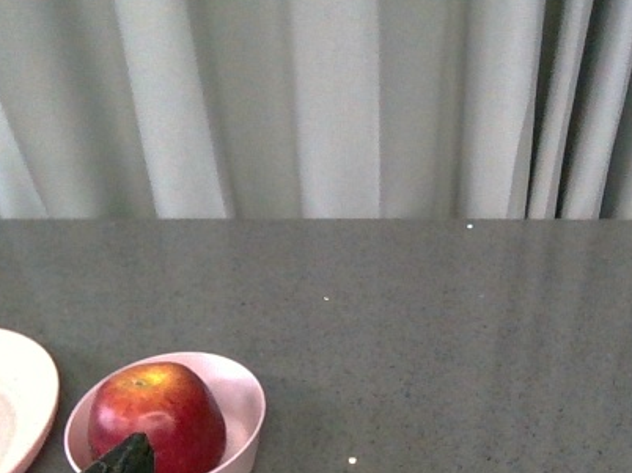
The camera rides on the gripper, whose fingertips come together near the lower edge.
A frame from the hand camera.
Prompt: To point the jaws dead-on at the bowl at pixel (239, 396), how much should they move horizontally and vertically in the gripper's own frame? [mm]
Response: left 90, down 191

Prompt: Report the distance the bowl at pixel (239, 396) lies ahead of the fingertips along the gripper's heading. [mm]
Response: 259

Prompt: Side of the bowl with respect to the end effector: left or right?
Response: left

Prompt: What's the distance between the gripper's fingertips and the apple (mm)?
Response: 281

